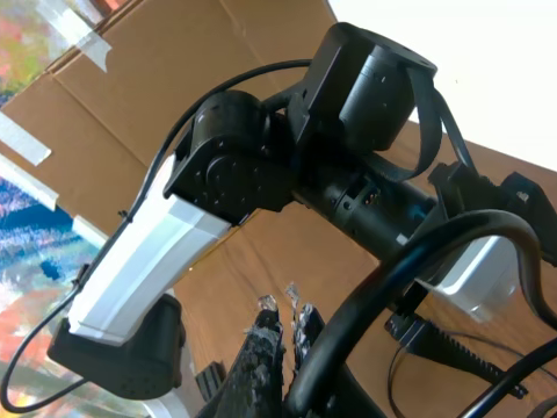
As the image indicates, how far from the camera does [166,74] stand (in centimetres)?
87.0

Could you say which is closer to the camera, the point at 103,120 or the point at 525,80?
the point at 525,80

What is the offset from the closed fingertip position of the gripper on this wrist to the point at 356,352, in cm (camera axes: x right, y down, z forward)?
(13.8, 21.9, 56.9)

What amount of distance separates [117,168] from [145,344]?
0.674 meters

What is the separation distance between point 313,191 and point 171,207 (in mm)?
98

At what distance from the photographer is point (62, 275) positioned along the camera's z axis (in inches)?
38.72

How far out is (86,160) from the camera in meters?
0.889

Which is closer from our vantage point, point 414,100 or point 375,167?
point 414,100

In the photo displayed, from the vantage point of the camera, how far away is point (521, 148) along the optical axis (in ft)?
2.344

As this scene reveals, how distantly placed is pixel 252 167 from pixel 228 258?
2.745 feet

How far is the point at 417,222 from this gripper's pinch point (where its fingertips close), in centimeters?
17.2

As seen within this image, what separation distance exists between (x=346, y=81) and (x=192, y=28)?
0.739m

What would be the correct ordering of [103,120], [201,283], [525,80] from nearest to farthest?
[525,80] < [103,120] < [201,283]

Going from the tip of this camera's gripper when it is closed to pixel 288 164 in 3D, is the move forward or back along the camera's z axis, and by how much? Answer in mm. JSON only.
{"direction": "forward", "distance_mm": 149}

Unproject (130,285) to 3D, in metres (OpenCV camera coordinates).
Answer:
(-0.114, 0.059, 0.291)

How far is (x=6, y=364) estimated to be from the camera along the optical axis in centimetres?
103.5

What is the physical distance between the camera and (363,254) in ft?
2.628

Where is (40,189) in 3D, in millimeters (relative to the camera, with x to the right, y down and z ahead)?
(-560, -45, 881)

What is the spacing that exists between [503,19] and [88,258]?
40.46 inches

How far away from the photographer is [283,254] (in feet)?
3.072

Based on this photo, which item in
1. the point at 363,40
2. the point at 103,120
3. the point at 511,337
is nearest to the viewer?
the point at 363,40

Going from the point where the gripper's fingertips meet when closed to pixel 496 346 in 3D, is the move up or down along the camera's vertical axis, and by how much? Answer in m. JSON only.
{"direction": "down", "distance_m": 0.169}

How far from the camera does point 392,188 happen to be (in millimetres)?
252

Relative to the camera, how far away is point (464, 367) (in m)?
0.225

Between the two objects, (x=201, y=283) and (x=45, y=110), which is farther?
(x=201, y=283)

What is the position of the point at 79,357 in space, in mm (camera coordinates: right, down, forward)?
(-164, 122, 311)

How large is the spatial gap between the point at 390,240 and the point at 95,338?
254 mm
